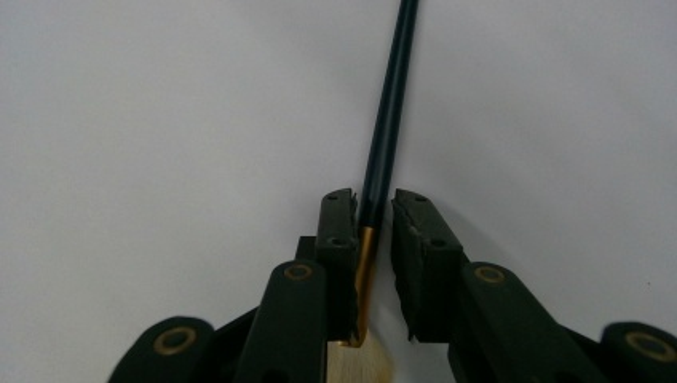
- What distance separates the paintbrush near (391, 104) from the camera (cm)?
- Maybe 11.2cm.
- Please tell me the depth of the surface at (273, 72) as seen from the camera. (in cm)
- Somewhere near 11.8cm.
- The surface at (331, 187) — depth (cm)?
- I'd say 11.1cm.
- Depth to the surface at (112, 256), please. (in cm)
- 11.1cm.
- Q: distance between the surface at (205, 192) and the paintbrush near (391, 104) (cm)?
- About 6.7cm apart.
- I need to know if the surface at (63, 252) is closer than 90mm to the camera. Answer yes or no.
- no
